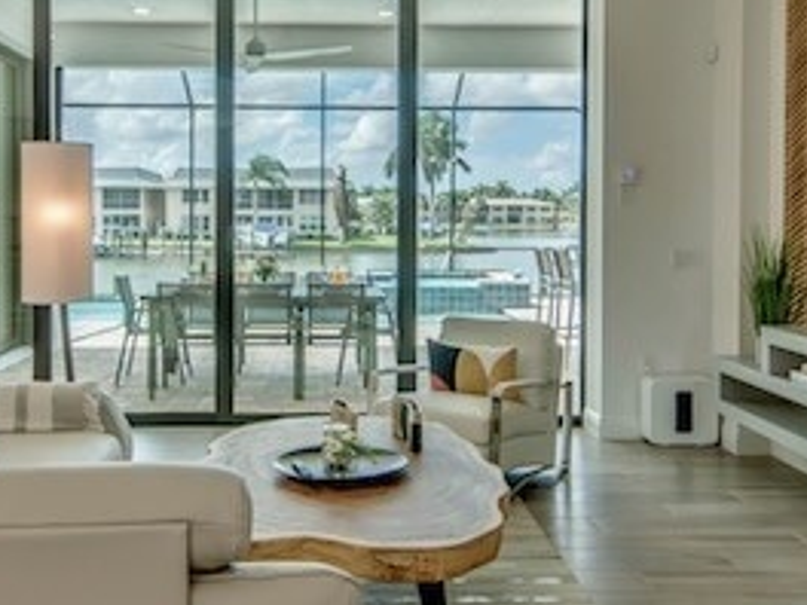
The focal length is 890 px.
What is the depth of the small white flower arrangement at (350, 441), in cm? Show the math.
Endpoints: (339, 398), (339, 471)
Actual size ≈ 23.9 cm
Apparent size = 471 - 398 = 73 px
Distance = focal length × actual size / apparent size = 890 × 23.9 / 73 = 291.4 cm
